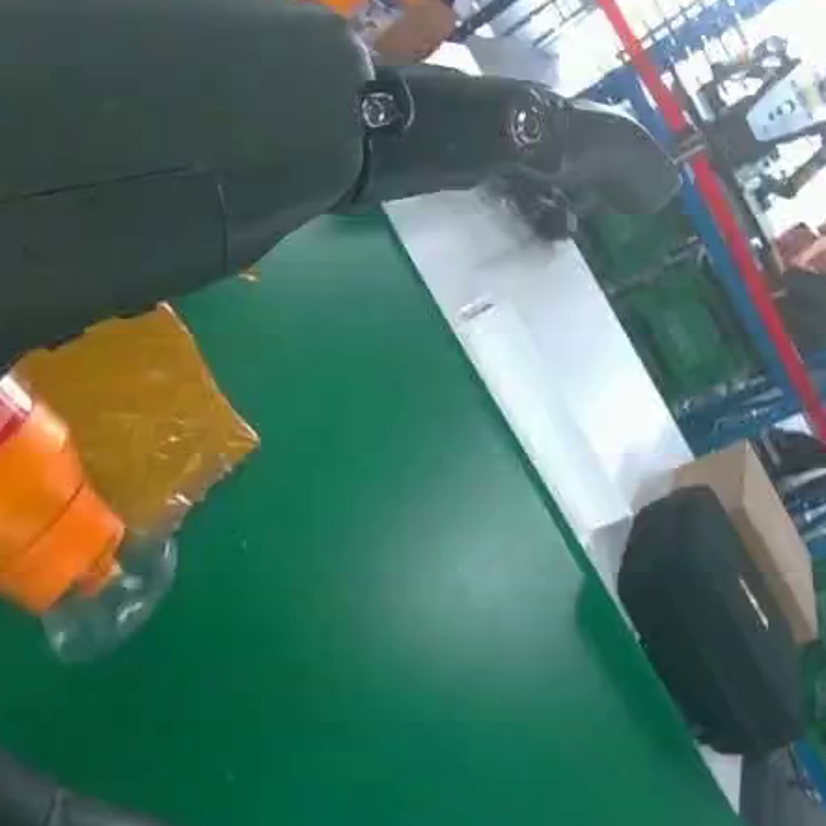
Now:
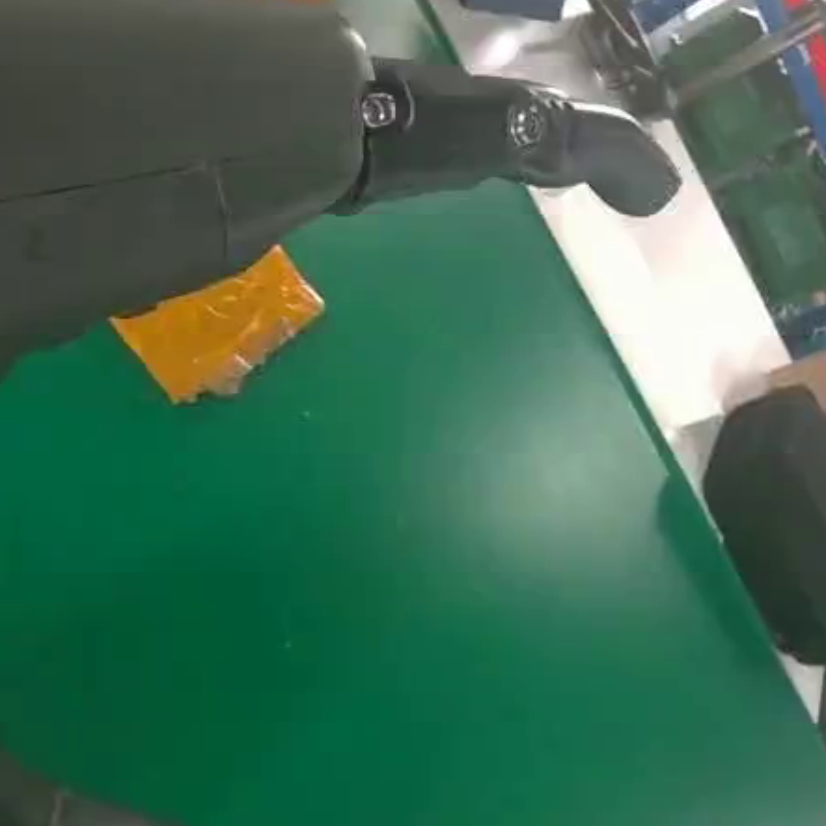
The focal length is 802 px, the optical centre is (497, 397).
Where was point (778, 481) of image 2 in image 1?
[686, 578]
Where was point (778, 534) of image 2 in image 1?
[689, 628]
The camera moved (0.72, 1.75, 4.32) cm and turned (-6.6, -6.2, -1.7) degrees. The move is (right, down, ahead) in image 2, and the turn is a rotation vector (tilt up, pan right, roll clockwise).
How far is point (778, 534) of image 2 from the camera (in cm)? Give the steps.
Same point in image 1: (689, 628)
Lens distortion: small
Without the rotation = (689, 628) rotated by (6.6, 6.2, 1.7) degrees = (771, 543)
Parallax in y = 543 - 534 = 9 px, too small to triangulate
Estimated depth ≈ 77.5 cm
